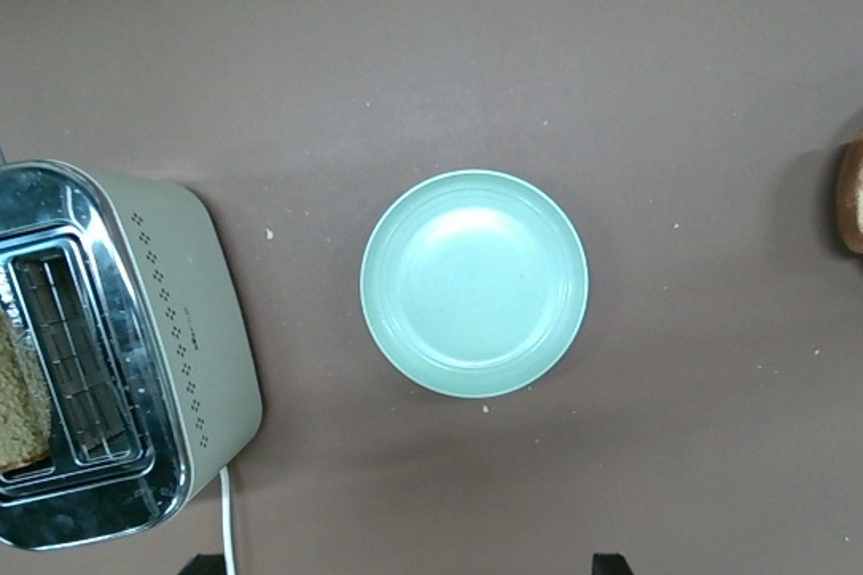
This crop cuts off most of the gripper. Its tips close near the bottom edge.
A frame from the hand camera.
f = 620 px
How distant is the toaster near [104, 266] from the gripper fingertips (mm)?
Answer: Distance is 312 mm.
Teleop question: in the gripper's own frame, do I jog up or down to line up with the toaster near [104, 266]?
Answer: Shift up.
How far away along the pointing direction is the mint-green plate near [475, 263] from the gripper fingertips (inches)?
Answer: The mint-green plate near [475, 263] is 15.5 in ahead.
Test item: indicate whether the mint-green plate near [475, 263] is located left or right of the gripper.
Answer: That's right.
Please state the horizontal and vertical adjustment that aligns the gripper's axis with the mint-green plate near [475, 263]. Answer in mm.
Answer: You'd move 31 mm right and 90 mm up.
